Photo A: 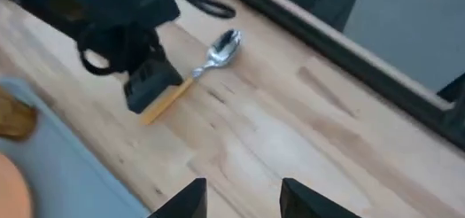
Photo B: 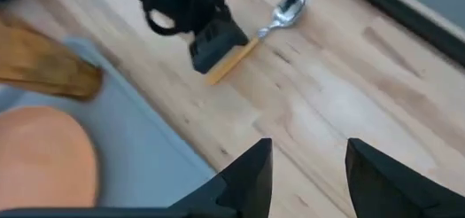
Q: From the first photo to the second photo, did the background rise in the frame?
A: yes
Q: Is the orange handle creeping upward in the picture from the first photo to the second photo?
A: yes
